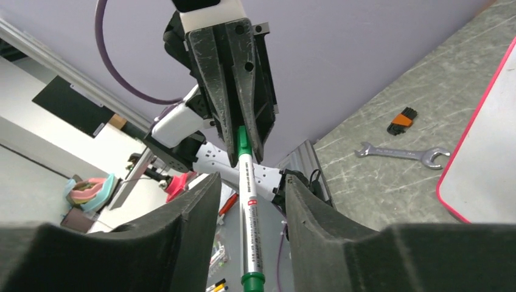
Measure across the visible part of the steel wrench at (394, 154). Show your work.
Actual span ≈ 19.3 cm
Edge pixels: (354, 152), (435, 158)
Apparent span = √((435 − 354)² + (158 − 152)²) = 81 px
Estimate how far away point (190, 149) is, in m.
0.579
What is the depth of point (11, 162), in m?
2.775
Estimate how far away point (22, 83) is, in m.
3.092
